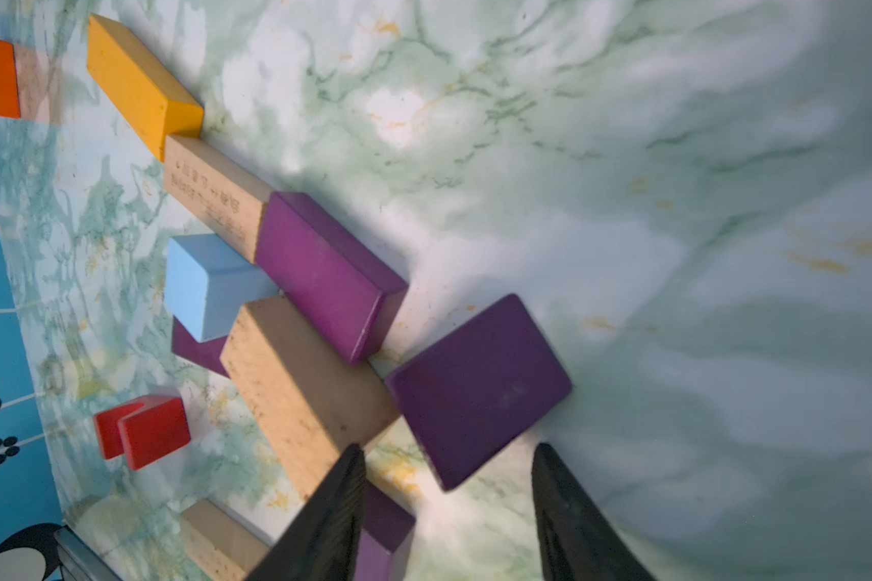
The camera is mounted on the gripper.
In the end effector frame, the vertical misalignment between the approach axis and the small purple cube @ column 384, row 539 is 0.043 metres down.
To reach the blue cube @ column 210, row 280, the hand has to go left.
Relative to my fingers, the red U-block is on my left.
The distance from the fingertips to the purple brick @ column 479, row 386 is 0.026 metres.
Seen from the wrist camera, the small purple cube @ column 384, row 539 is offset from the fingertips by 0.020 metres to the left.
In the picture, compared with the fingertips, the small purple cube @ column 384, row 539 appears lower.
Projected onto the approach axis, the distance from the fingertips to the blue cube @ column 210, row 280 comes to 0.045 metres.
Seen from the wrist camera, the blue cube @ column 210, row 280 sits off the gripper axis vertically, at 0.029 metres up.
